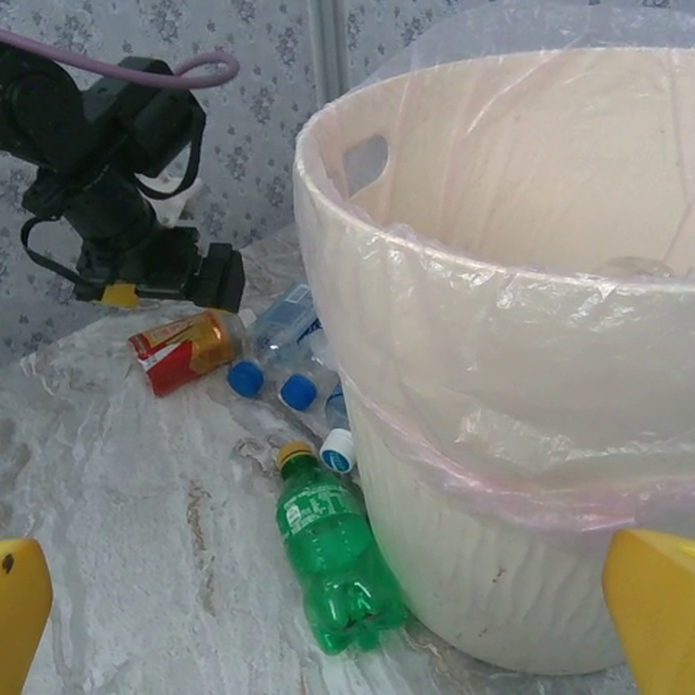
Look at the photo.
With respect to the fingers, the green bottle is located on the right.
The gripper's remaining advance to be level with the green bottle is 20.0 cm.
